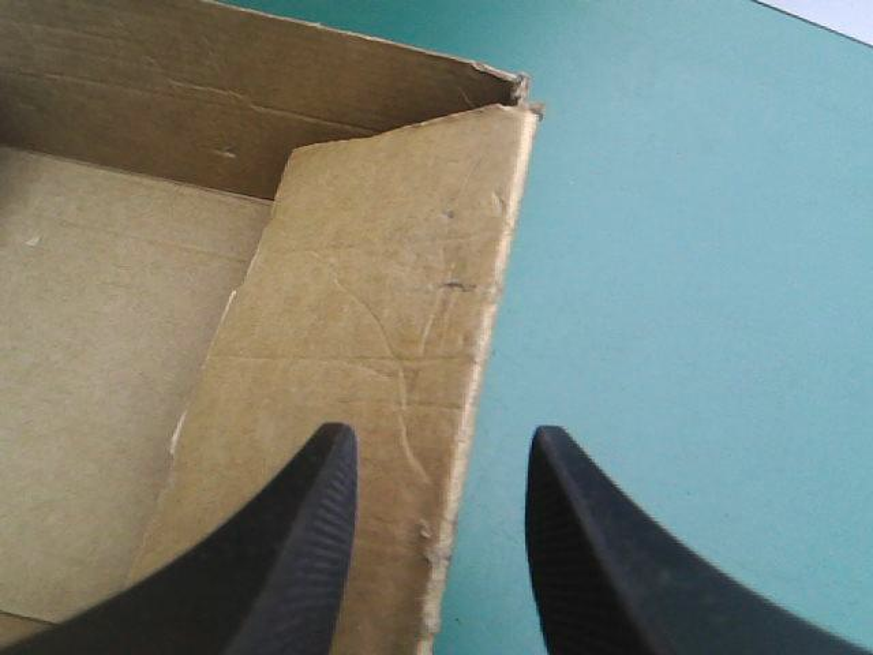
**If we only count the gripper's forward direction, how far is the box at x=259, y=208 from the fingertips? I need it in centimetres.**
18.0 cm

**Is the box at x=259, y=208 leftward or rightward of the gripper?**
left

